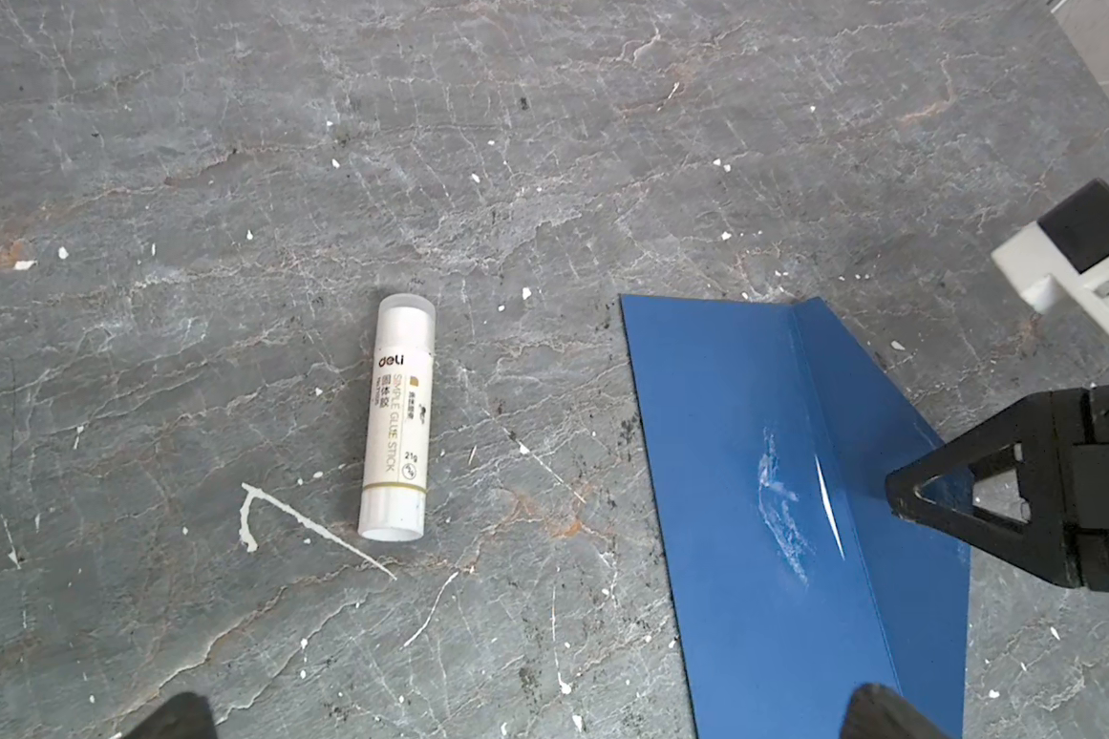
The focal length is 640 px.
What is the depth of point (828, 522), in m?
0.324
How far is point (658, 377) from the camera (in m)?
0.330
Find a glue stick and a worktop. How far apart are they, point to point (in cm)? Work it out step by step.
Glue stick: at (398, 419), depth ~ 25.7 cm
Worktop: at (209, 73), depth ~ 32.6 cm
Offset across the image ~ 19.3 cm
Depth offset = 32.6 - 25.7 = 6.9 cm
Total distance = sqrt(offset across the image**2 + depth offset**2) = sqrt(19.3**2 + 6.9**2) = 20.5 cm
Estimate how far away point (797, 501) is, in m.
0.323
